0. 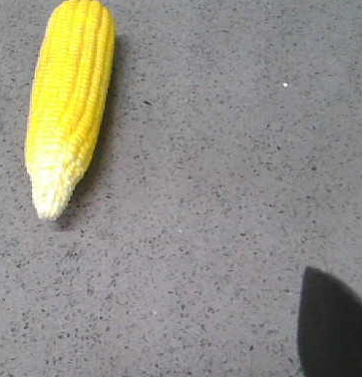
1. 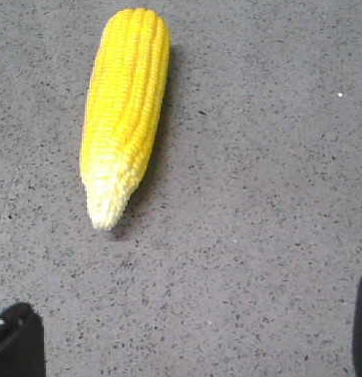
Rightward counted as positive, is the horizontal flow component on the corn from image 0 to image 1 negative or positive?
positive
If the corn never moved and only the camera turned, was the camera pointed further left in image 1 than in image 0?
yes
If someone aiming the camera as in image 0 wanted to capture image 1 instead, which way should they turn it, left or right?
left
